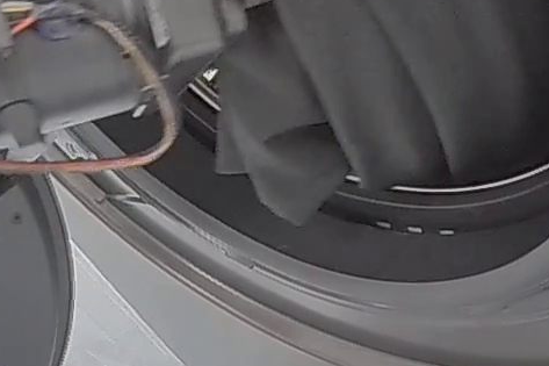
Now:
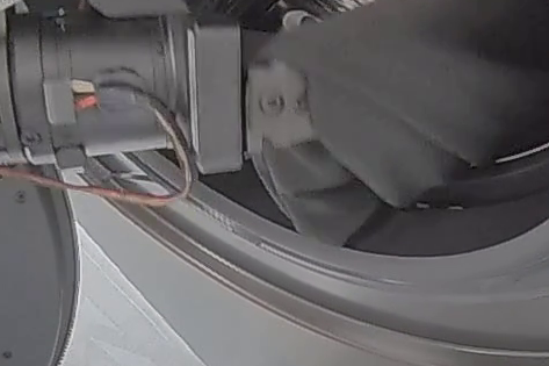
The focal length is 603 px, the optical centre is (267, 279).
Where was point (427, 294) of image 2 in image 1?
[419, 317]
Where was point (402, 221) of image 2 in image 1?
[394, 241]
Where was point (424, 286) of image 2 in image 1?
[415, 309]
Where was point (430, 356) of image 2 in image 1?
out of view
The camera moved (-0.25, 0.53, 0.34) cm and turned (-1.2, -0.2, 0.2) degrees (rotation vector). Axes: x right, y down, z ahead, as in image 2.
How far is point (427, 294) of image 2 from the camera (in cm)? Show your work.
In image 1: (419, 317)
Lens distortion: small
With the camera's turn undone = (419, 317) rotated by (1.2, 0.2, -0.2) degrees = (421, 304)
Parallax in y = 304 - 294 = 10 px
Pixels from centre = 304 - 279 = 25 px
Depth = (focal length × move down - pixels from centre × move ahead) / parallax = (603 × 0.53 - 25 × 0.34) / 10 = (319.59 - 8.5) / 10 = 311.09 / 10 = 31.1 cm
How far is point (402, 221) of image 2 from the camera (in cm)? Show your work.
In image 1: (394, 241)
Lens distortion: small
With the camera's turn undone = (394, 241) rotated by (1.2, 0.2, -0.2) degrees = (396, 228)
Parallax in y = 228 - 221 = 7 px, too small to triangulate
Estimated depth ≈ 32.4 cm
